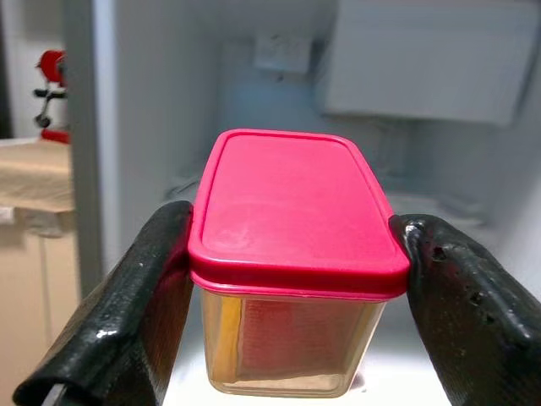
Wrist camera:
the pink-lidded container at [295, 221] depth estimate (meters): 0.094
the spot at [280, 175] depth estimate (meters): 0.116
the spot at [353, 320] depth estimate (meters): 0.089
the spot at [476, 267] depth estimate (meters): 0.067
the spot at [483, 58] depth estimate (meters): 0.294
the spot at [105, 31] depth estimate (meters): 0.233
